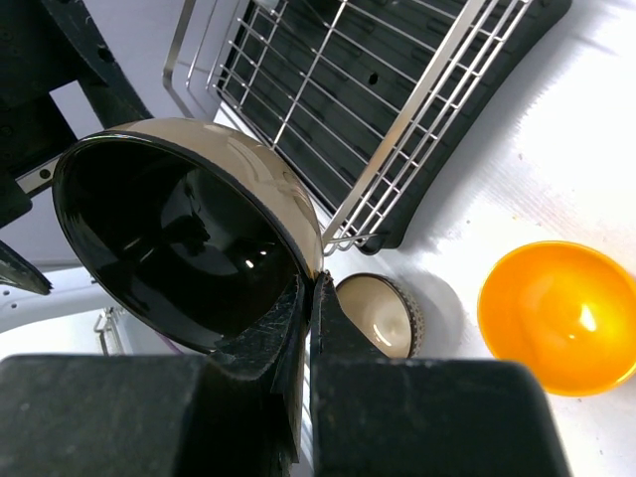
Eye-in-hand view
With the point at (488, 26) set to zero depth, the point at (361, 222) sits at 3.0 inches.
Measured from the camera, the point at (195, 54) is 22.2 inches away.
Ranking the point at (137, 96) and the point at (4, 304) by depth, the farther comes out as the point at (4, 304).
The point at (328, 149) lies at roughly 18.9 inches from the camera.
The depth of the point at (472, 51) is 13.8 inches.
